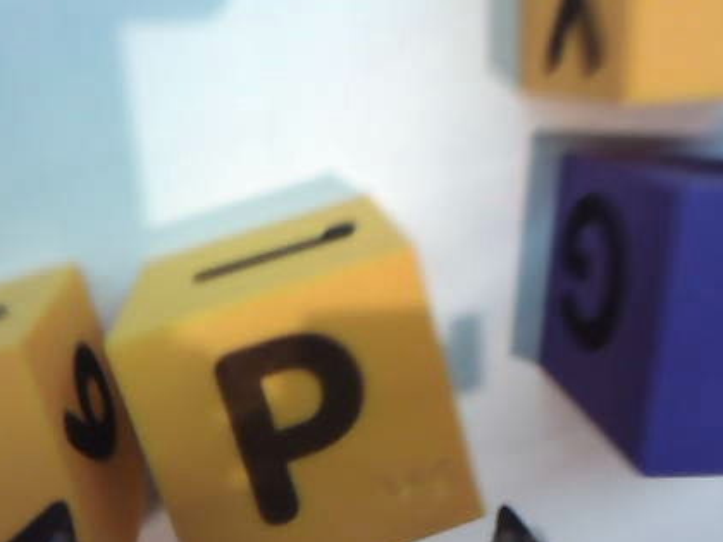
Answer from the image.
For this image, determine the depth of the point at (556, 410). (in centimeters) Roughly 19.0 cm.
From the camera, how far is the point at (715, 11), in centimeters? Estimated at 11.7 cm.
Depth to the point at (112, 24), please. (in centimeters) Roughly 15.2 cm.
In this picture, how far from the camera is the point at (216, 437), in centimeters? 12.7 cm from the camera.
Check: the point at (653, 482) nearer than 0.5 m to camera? Yes.
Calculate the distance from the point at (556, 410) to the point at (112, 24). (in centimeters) Roughly 13.2 cm.
